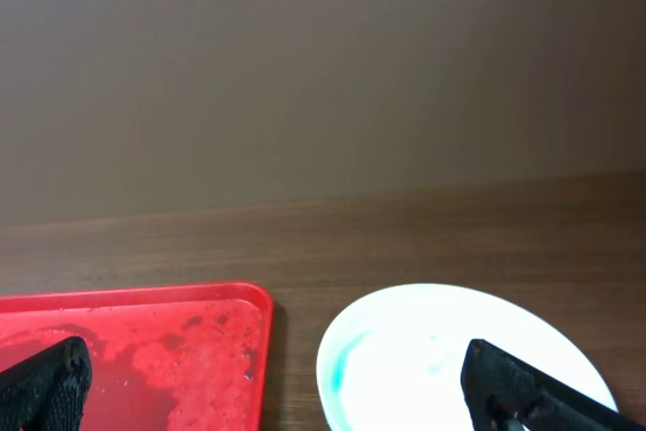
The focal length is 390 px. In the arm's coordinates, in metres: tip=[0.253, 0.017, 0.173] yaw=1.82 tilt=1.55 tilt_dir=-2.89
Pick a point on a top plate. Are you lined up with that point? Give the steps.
Top plate: at (448, 353)
Spot straight below the gripper: below the picture
Error right in the picture ~ 0.114 m
Error up in the picture ~ 0.159 m
Picture right, in the arm's axes = (cos(yaw), sin(yaw)) = (cos(1.82), sin(1.82)) = (-0.247, 0.969)
Picture up, in the arm's axes = (-sin(yaw), cos(yaw)) = (-0.969, -0.247)
Move = error right * picture right + error up * picture up = 0.114 * (-0.247, 0.969) + 0.159 * (-0.969, -0.247) = (-0.182, 0.071) m
Goal = tip + move = (0.253, 0.017) + (-0.182, 0.071) = (0.071, 0.088) m
Length of the move = sqrt((-0.182)**2 + 0.071**2) = 0.195 m
Lined up (within 0.02 m)? 0.195 >= 0.02, so no
